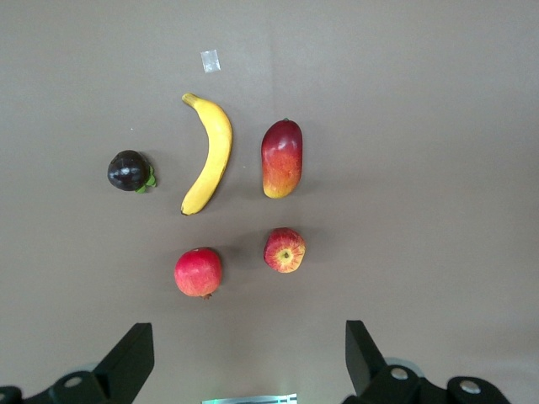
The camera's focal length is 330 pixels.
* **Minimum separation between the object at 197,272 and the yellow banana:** 5.9 cm
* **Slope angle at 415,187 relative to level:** 0 degrees
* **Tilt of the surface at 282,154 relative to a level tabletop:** 4 degrees
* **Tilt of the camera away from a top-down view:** 16 degrees
